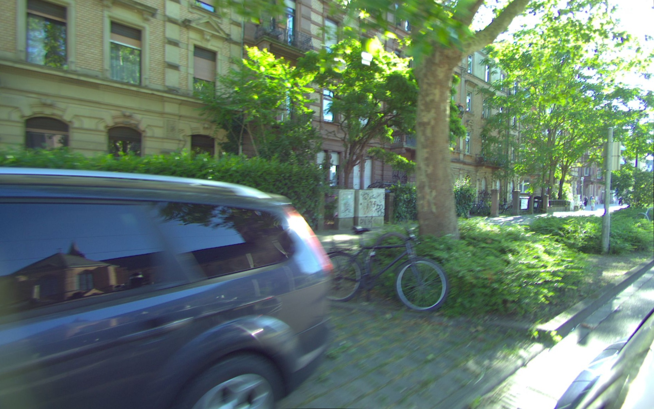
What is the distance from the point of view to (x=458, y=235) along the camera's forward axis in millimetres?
5569

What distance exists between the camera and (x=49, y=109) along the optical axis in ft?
38.0

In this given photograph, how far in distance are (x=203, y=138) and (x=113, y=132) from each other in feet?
11.5

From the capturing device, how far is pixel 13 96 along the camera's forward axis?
1096cm

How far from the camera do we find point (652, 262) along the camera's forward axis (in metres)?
7.47

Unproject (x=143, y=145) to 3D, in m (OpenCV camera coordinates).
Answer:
(-7.21, -2.15, 13.61)

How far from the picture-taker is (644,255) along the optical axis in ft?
28.5

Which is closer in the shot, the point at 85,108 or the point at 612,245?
the point at 612,245

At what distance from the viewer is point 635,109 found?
24.5 meters

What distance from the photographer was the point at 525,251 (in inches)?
183

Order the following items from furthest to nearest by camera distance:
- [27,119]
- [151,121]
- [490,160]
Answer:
1. [490,160]
2. [151,121]
3. [27,119]

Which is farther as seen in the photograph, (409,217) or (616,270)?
(616,270)

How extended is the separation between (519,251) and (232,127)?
13631 millimetres

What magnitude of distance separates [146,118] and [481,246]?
1318 cm

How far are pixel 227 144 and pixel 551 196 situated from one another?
2934 cm

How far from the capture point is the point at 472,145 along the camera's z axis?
106 feet

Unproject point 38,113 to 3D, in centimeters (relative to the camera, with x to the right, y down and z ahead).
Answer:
(-964, -284, 1147)

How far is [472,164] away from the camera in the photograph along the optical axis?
106 feet

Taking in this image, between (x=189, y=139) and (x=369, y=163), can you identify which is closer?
(x=189, y=139)

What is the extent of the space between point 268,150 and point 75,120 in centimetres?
703

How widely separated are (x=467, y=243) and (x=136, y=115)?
12992 millimetres

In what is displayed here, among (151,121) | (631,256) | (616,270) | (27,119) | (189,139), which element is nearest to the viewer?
(616,270)

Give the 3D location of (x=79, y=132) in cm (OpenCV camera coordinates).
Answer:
(-873, -235, 1213)
